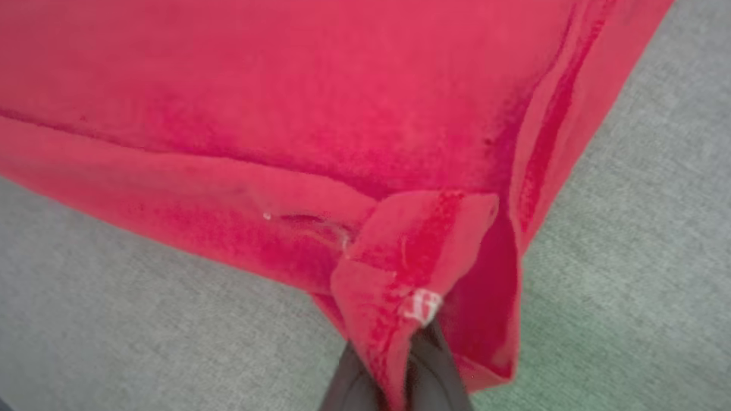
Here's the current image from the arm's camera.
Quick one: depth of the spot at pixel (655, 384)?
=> About 10.4 centimetres from the camera.
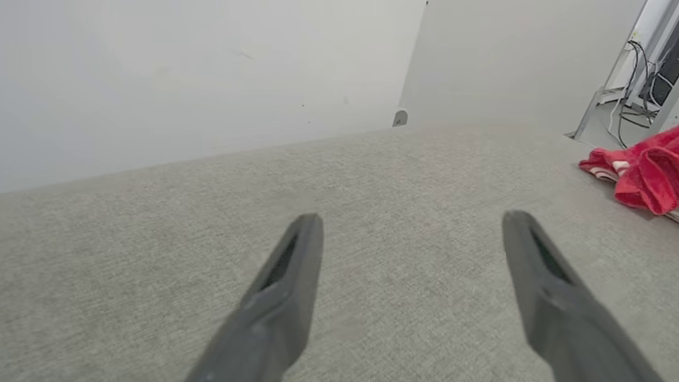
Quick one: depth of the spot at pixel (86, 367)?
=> About 18.1 centimetres from the camera.
